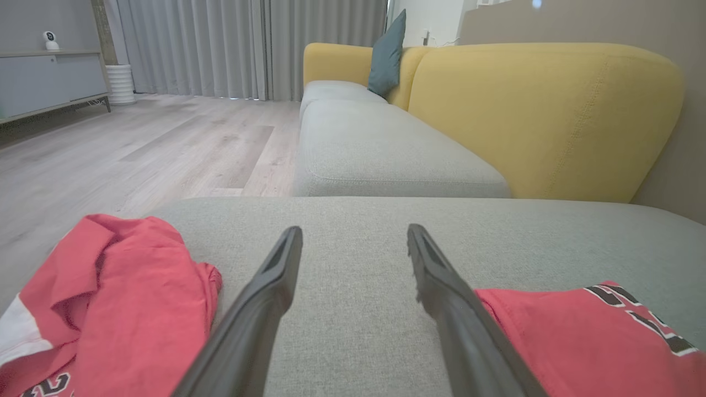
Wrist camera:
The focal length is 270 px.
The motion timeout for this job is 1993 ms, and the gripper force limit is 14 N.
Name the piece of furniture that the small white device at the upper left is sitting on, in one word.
Cabinet
Determine whether the surface at 332,22 or the grey sofa seat at 375,155 is closer to the camera. Answer in a sentence.
The grey sofa seat at 375,155 is closer to the camera.
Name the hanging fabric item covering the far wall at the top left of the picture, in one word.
Curtains
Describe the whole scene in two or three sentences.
A dark two-fingered gripper reaches over a grey upholstered surface with red fabric on both its left and right sides. Behind it is a sofa with a grey seat, a yellow back and a teal cushion. Further back are a light wood-look floor, grey curtains and a low cabinet with a small white device on top.
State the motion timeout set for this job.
The motion timeout is 1993 ms.
I need the actual distance from the folded garment at 585,336 to the teal pillow at 386,54, not the on-screen one. (Unit: meters) Round it. Answer in a sentence.
They're about 1.9 m apart.
what depth is the folded garment at 585,336 at
(Unit: meters) Round it. Tell me briefly.
Roughly 0.2 m from the viewpoint.
